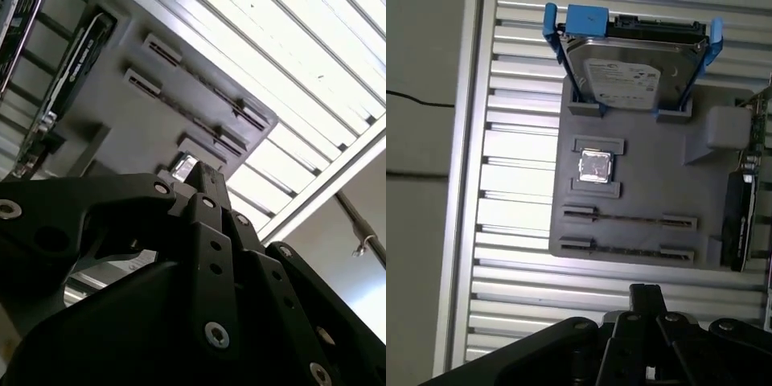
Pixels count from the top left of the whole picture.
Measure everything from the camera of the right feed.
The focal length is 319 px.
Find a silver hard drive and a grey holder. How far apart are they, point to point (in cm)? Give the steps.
Silver hard drive: pixel (627, 76), depth: about 25.8 cm
Grey holder: pixel (646, 177), depth: about 35.4 cm
Difference in the image plane: about 7.9 cm
Depth difference = 35.4 - 25.8 = 9.6 cm
Distance = sqrt(difference in the image plane^2 + depth difference^2) = sqrt(7.9^2 + 9.6^2) = 12.4 cm
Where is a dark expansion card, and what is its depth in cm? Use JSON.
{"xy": [739, 217], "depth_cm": 28.4}
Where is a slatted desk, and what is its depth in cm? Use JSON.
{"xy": [517, 265], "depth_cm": 36.4}
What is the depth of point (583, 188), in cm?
34.6
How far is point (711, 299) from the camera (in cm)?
36.2
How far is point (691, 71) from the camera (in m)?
0.240
